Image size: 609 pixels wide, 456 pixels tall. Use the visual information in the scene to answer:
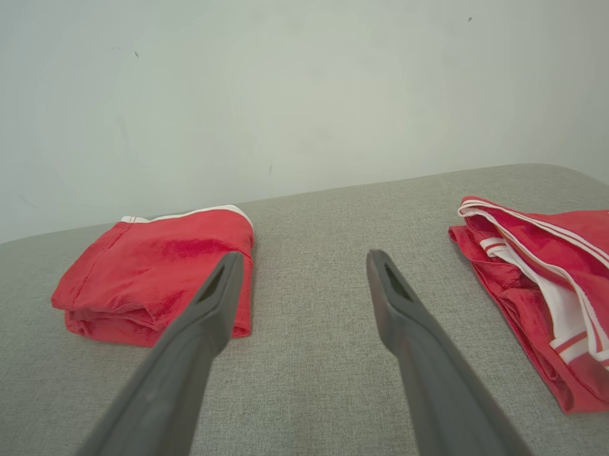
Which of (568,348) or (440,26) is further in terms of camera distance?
(440,26)

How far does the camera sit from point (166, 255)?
282mm

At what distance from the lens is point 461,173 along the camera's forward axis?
0.466 meters

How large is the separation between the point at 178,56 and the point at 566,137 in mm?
743

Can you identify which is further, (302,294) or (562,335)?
(302,294)

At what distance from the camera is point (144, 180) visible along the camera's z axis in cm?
68.7

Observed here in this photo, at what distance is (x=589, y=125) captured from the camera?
1.869 ft

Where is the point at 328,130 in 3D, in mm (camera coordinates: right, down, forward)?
(46, -189, 613)

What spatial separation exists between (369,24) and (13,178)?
0.815 metres

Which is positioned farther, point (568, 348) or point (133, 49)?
point (133, 49)

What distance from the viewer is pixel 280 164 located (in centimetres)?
65.0

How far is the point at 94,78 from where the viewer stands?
0.598m

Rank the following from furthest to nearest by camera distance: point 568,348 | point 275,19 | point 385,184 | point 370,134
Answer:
point 370,134 → point 275,19 → point 385,184 → point 568,348

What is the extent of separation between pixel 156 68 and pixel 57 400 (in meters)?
0.559

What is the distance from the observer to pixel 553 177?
15.98 inches

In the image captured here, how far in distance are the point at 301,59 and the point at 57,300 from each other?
509 mm

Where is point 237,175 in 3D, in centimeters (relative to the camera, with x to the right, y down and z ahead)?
(-14.1, -11.2, 66.7)

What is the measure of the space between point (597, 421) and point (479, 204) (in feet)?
0.558

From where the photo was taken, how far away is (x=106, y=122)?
0.634 metres

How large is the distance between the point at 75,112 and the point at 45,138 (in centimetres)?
9.9

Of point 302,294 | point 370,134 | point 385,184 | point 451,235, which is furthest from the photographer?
point 370,134

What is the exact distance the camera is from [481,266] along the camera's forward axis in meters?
0.248

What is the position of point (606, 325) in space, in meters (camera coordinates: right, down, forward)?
(0.179, 0.058, 0.168)
